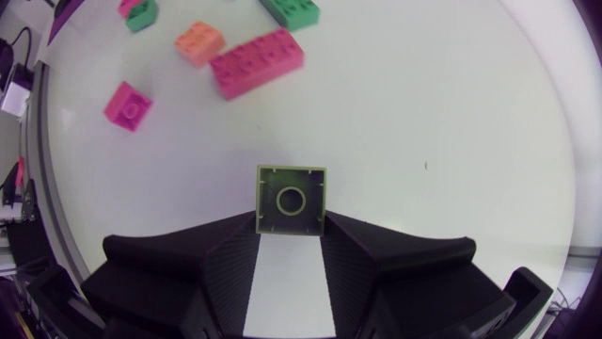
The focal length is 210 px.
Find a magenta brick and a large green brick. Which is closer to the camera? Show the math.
Magenta brick: at (268, 56), depth ≈ 13.4 cm
Large green brick: at (292, 186), depth ≈ 9.9 cm
Compare the depths: 9.9 < 13.4
Closer to the camera: large green brick
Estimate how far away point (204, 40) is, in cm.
13.8
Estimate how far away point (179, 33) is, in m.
0.162
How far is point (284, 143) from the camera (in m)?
0.145
